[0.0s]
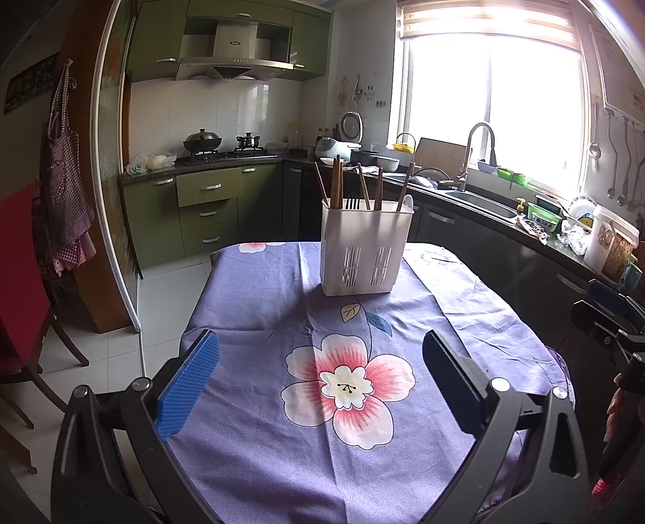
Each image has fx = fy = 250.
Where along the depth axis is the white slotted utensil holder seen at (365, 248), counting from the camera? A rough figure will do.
Approximately 0.4 m
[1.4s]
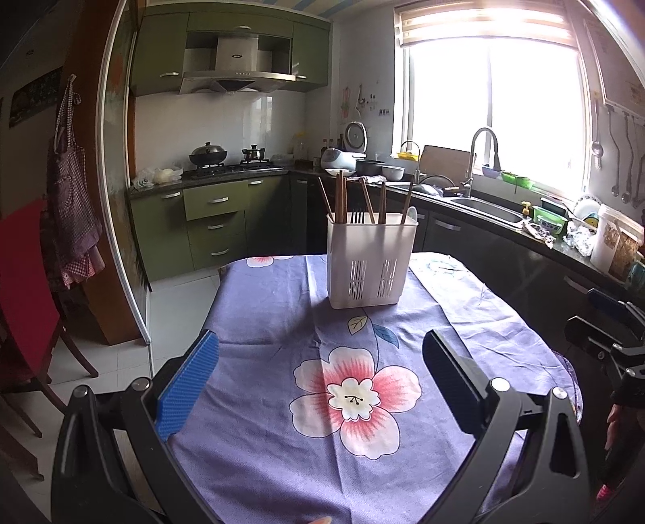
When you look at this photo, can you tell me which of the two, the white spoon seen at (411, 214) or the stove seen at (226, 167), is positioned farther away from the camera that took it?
The stove
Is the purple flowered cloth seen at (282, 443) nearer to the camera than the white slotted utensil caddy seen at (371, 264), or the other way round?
The purple flowered cloth
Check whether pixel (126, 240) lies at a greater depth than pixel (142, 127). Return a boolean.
False
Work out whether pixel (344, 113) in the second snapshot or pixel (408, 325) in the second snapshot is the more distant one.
Pixel (344, 113) in the second snapshot
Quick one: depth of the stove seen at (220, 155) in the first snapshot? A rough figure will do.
Approximately 1.7 m
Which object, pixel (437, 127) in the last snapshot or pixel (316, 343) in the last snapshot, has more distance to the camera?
Pixel (437, 127) in the last snapshot
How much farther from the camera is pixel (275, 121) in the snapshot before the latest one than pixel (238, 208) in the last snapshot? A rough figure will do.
0.5 m
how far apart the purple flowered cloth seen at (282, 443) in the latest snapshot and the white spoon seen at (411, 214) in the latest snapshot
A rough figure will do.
Approximately 0.4 m
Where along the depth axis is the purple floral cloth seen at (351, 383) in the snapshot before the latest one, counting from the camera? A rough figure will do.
Approximately 0.3 m
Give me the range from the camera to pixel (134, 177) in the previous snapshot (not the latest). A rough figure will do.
Approximately 1.3 m
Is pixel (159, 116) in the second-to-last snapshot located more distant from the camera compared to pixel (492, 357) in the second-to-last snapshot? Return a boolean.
True
